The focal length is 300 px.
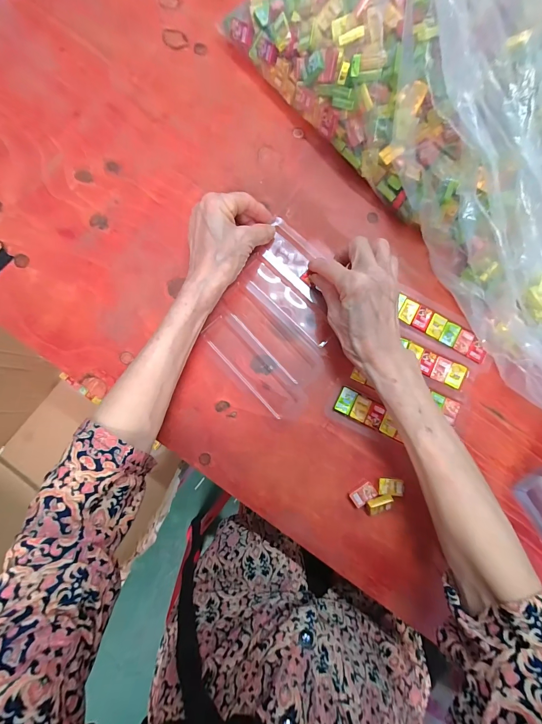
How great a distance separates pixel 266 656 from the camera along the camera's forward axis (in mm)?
308

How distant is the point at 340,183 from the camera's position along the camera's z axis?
35.1 cm

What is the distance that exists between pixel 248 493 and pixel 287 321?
0.18 m

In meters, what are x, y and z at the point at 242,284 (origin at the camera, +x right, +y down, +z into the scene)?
(-0.032, -0.086, 0.337)

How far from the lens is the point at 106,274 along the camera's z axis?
334 millimetres

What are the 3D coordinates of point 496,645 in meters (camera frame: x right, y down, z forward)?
(0.156, 0.196, 0.210)

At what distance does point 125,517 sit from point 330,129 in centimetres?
43.2

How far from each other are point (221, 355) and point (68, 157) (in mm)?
288

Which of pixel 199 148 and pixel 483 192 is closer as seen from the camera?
pixel 483 192

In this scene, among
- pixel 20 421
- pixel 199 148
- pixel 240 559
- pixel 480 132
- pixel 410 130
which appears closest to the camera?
pixel 480 132

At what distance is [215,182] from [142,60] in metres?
0.18

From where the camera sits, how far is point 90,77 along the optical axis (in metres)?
0.36

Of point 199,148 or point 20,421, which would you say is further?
point 20,421

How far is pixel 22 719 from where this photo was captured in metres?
0.15

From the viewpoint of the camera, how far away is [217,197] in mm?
281

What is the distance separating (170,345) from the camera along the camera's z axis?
265mm

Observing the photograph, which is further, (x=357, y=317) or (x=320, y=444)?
(x=320, y=444)

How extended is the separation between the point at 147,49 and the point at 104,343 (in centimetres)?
36.1

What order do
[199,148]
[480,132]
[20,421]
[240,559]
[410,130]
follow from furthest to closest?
[20,421], [240,559], [199,148], [410,130], [480,132]

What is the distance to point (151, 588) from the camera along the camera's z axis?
3.177 ft

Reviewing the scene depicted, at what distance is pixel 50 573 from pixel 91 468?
0.07 metres

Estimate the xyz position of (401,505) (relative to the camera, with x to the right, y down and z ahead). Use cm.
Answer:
(13.4, 14.7, 31.2)

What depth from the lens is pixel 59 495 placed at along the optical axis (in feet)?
0.72
